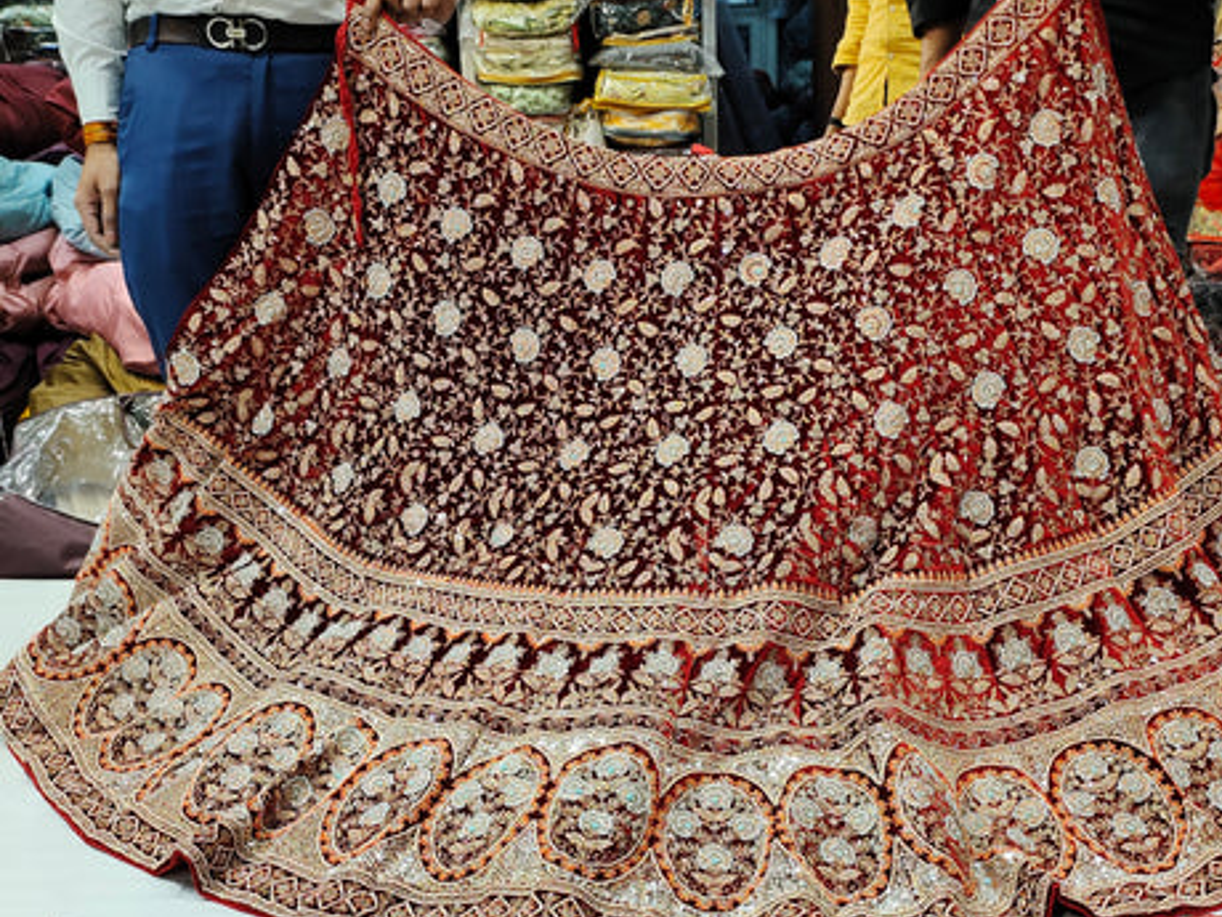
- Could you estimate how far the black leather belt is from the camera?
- 2.52 meters
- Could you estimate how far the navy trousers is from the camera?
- 2.55 meters
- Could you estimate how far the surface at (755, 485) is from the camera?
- 2.53 meters
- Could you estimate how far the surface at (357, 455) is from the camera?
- 2.64 meters
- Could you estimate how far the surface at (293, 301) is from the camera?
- 2.63 meters
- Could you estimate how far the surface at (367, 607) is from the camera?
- 2.59 meters
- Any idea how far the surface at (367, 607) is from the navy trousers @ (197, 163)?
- 0.70 meters
